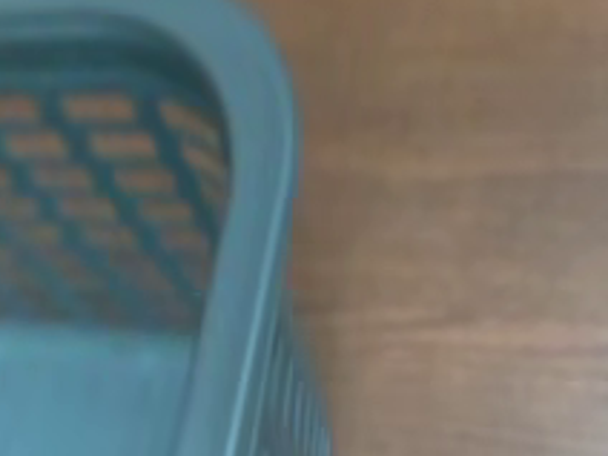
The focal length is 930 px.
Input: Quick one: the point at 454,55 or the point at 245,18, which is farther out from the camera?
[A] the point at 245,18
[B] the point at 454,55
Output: B
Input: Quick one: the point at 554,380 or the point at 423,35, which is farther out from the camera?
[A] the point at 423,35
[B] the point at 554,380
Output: A
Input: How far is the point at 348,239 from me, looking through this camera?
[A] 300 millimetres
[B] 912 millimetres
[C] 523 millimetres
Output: C
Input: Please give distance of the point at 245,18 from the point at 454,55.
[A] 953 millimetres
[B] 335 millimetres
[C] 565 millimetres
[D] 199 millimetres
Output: B
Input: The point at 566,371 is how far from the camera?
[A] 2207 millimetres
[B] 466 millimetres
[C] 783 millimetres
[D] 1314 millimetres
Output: B
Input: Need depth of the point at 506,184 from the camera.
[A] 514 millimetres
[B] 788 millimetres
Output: A
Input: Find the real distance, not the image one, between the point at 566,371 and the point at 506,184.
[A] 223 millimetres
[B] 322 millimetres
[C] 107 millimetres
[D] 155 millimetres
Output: C
